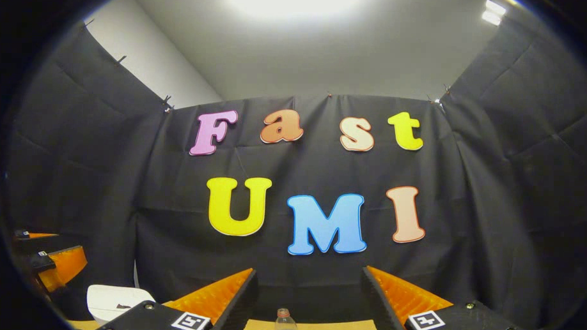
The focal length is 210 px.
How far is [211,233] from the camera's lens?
0.85 metres

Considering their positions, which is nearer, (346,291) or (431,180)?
(346,291)

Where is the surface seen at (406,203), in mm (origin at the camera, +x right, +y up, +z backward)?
(507, -190, -813)

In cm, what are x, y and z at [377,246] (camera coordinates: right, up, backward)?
(35.0, -38.0, -74.8)

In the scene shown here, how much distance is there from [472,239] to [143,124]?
1905 millimetres

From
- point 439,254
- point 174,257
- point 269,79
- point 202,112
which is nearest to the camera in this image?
point 439,254

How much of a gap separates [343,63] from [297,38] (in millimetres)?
572

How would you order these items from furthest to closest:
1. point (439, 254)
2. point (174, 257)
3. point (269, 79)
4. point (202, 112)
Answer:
point (269, 79) > point (202, 112) > point (174, 257) > point (439, 254)

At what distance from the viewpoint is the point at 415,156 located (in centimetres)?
93.1

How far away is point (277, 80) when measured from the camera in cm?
233.8

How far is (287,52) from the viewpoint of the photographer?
193.6 centimetres

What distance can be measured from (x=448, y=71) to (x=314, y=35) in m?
1.45

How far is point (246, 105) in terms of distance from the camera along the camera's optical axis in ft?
3.81

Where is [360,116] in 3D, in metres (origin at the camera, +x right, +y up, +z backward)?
(0.369, 0.317, -1.093)

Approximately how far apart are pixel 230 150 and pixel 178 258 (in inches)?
27.16

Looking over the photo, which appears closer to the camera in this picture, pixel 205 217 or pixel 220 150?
pixel 205 217

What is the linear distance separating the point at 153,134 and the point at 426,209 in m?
1.52

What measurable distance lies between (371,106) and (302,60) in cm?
131.6

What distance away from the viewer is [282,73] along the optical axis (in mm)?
2227

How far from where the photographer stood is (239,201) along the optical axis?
916 mm

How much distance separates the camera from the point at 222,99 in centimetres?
269.3

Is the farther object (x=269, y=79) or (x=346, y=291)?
(x=269, y=79)

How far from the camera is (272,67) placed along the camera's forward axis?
2.18 m
